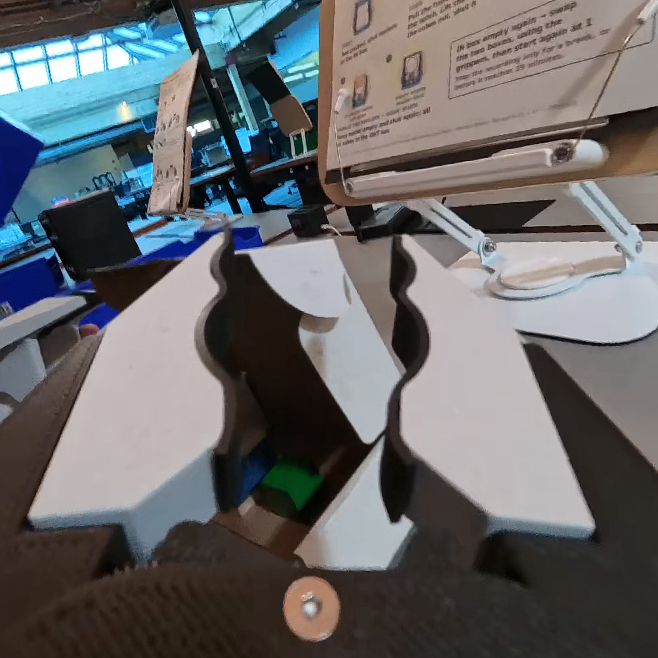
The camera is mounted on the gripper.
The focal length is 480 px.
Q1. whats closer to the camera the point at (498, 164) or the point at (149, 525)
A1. The point at (149, 525) is closer to the camera.

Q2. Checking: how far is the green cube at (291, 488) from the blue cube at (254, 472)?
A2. They're about 3.4 centimetres apart.

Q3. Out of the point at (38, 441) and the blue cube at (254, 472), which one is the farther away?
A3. The more distant is the blue cube at (254, 472).

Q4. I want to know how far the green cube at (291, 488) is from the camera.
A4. 27.9 centimetres, roughly.

